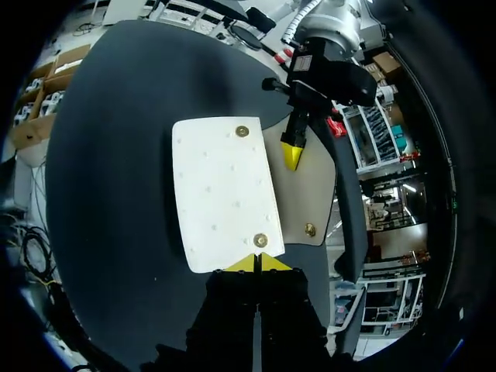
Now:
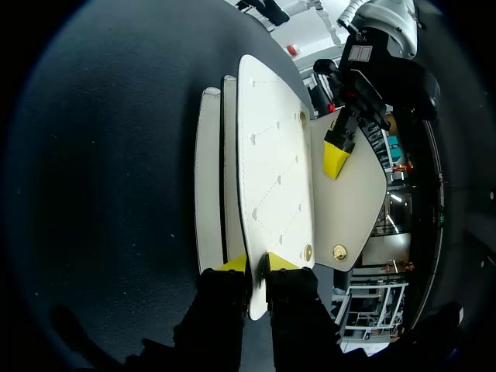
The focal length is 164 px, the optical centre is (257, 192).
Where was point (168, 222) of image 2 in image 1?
[165, 202]
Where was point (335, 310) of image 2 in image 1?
[349, 305]
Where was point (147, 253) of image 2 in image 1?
[154, 217]
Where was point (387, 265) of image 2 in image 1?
[404, 257]
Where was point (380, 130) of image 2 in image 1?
[384, 121]
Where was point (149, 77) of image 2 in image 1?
[149, 125]
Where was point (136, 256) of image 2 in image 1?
[148, 219]
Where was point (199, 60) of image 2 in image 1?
[178, 105]
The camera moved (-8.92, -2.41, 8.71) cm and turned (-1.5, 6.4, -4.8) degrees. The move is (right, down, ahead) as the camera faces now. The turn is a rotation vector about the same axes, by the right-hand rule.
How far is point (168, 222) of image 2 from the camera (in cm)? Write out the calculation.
Same point in image 1: (165, 202)
Lens distortion: too large to triangulate
Depth ≈ 10.7 cm
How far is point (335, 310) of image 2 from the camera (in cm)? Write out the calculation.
Same point in image 1: (349, 305)
Lens distortion: too large to triangulate
Depth ≈ 118.4 cm
